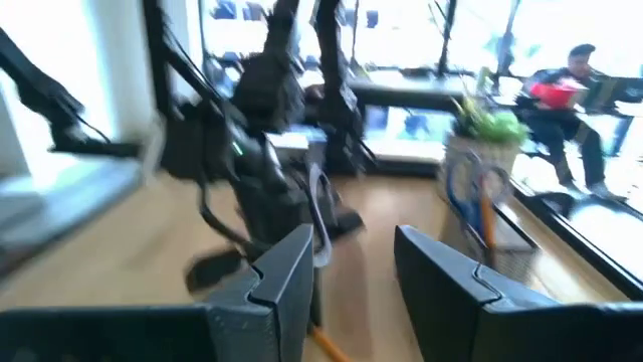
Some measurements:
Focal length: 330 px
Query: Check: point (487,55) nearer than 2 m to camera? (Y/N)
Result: N
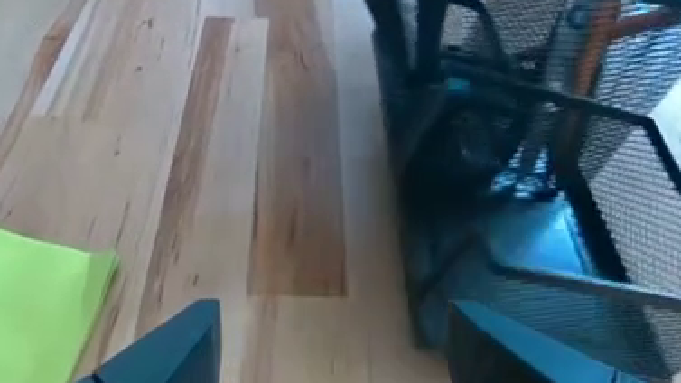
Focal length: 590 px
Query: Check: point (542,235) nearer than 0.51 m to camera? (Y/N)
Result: Y
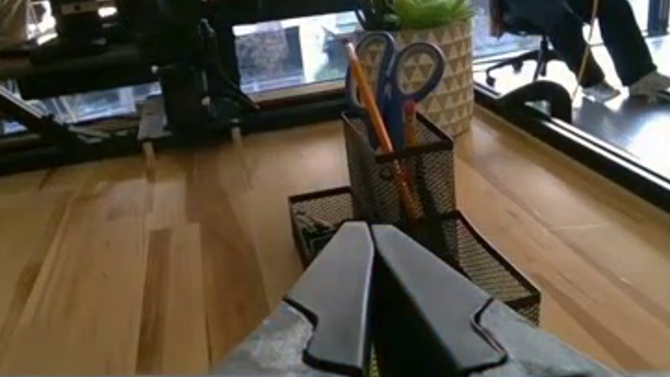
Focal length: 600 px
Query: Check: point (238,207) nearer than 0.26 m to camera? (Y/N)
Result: N
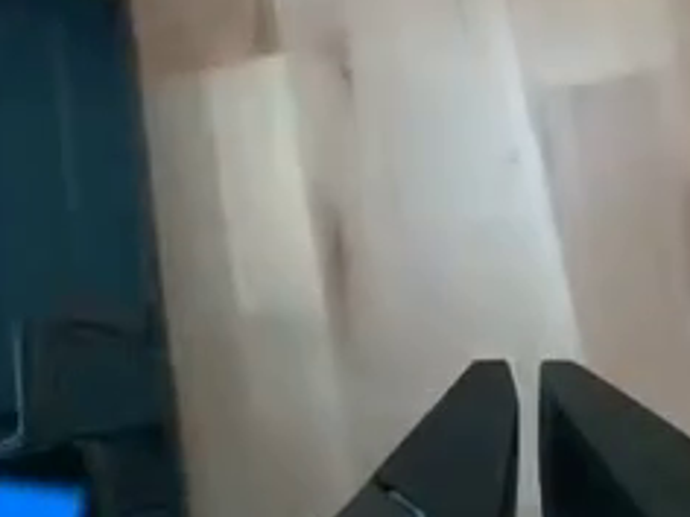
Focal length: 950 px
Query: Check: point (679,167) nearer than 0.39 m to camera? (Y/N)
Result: Y
